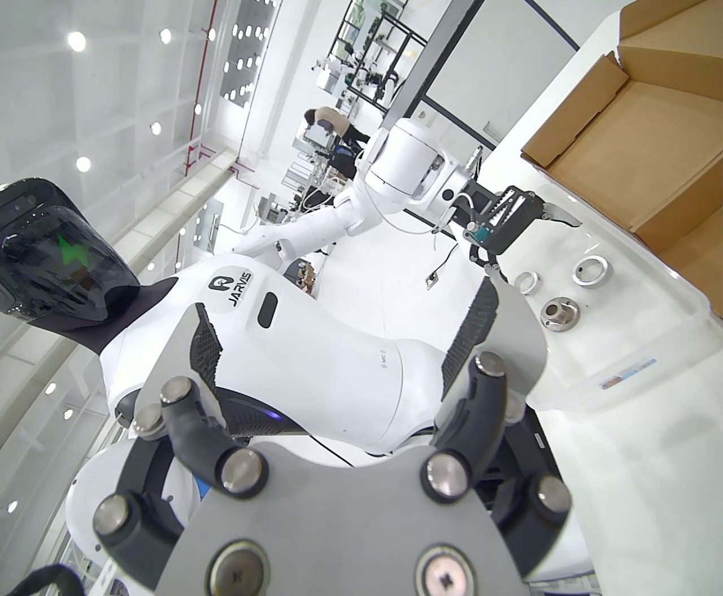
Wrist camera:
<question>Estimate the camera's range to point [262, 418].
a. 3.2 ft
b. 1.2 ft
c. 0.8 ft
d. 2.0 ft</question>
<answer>b</answer>
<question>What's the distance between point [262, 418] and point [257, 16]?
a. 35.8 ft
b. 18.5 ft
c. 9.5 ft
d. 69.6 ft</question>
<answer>b</answer>
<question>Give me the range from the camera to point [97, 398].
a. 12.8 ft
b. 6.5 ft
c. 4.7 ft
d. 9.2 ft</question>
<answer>a</answer>
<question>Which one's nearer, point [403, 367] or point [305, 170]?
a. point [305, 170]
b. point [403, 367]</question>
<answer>b</answer>
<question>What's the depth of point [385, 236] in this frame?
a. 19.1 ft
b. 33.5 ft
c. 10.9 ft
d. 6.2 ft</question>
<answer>c</answer>
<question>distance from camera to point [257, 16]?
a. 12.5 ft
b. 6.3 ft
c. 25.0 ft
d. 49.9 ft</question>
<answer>a</answer>
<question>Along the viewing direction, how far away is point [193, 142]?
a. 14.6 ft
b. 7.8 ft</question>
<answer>a</answer>
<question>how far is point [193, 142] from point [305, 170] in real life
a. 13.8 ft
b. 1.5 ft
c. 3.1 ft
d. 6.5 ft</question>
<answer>d</answer>
